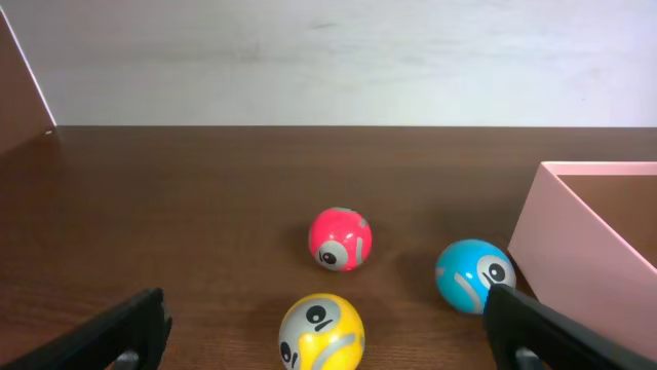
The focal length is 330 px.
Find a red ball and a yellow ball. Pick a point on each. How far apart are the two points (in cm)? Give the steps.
Red ball: at (341, 232), depth ≈ 29.1 cm
Yellow ball: at (322, 330), depth ≈ 20.3 cm
Difference in the image plane ≈ 4.9 cm
Depth difference = 29.1 - 20.3 = 8.8 cm
Distance = √(difference in the image plane² + depth difference²) = √(4.9² + 8.8²) = 10.1 cm
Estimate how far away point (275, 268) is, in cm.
32.3
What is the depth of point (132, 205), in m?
0.415
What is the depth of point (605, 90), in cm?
56.5
